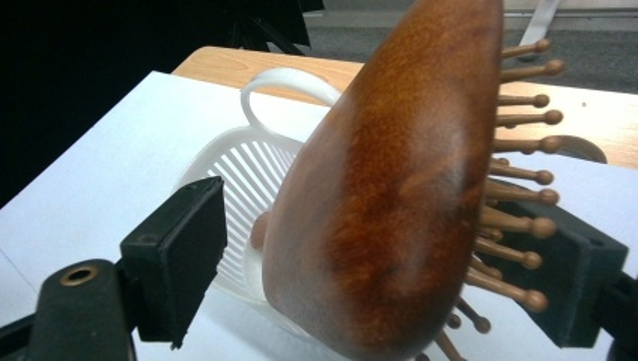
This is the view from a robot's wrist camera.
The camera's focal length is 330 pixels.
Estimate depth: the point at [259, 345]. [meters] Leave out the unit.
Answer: 0.224
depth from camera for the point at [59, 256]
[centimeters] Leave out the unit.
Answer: 33.2
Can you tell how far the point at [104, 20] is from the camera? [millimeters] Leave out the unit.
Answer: 1036
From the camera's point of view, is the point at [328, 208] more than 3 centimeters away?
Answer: yes
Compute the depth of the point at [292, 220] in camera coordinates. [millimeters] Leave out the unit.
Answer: 93
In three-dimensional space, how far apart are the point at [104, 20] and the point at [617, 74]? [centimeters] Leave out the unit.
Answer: 158.6
